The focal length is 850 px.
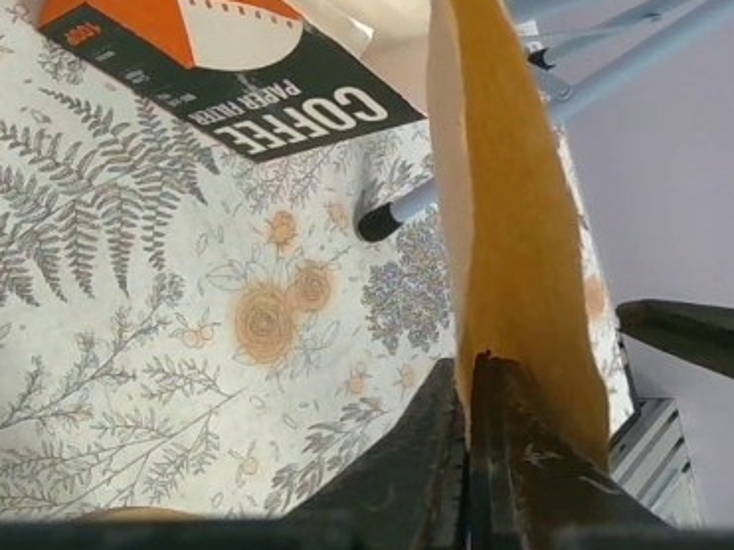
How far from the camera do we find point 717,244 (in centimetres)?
75.6

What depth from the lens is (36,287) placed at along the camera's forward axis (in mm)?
401

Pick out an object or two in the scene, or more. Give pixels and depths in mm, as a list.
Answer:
- flat brown paper coffee filter (505, 181): 119 mm

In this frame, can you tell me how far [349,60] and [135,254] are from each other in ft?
0.484

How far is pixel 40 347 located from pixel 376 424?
21.5 centimetres

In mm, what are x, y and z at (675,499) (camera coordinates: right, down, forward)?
(313, 228, 826)

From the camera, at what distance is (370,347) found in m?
0.545

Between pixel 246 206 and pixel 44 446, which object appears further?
pixel 246 206

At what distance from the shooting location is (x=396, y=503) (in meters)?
0.081

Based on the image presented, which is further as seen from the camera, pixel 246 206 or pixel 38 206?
pixel 246 206

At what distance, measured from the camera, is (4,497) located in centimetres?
38.3

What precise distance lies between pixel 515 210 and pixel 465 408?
0.096 feet

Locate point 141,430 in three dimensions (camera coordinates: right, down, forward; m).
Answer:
(-0.106, 0.075, 0.430)

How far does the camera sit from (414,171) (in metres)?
0.589

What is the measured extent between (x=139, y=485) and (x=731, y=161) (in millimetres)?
561

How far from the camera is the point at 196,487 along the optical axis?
447 mm

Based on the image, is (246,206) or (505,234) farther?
(246,206)

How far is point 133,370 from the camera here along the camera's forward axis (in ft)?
1.409
